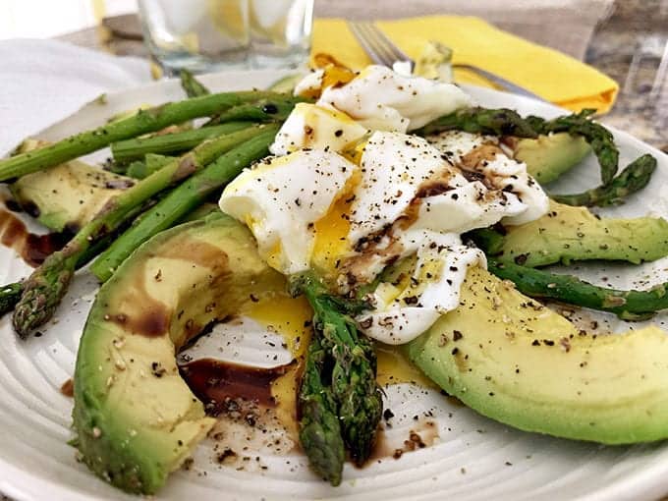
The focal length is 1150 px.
> So how far away from us is the yellow napkin at [479, 54] in this picture (cm)?
55 cm.
> So how far away from us is the silver fork at [395, 56] in this picture (cm)?
53 cm.
> So how far away from us is the point at [332, 58] in this picture (cm)?
54 cm.
> So how far away from us is the poached egg at [382, 196] in this picture (cm)?
35 cm.
> So how far away from us is the point at [234, 124] in this picture (cm)?
41 cm.
